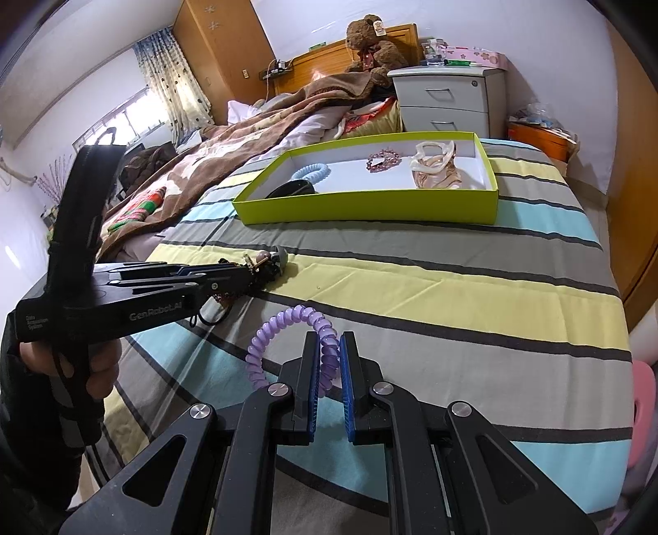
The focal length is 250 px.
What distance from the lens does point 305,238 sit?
235 mm

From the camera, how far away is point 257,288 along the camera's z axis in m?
0.206

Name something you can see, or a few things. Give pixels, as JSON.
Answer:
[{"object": "purple coil hair tie", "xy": [284, 319]}]

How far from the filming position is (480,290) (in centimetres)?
14.2

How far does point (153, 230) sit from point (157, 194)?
0.354 m

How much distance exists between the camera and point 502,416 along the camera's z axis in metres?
0.090

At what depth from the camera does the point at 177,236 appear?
1.167 feet

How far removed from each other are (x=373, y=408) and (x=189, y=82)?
3.023 metres

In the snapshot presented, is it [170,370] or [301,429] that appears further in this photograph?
[170,370]

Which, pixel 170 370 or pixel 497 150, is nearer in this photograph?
pixel 170 370

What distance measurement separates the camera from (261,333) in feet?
0.436

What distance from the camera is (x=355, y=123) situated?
0.853 meters

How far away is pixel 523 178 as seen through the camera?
0.201 m

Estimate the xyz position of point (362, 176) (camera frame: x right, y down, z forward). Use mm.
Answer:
(42, -118, 282)

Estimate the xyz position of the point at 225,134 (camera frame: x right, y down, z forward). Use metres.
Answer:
(-0.660, -0.919, 1.361)

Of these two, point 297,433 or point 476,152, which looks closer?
point 297,433

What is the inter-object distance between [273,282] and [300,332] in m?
0.059

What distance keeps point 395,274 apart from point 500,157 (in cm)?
23.6
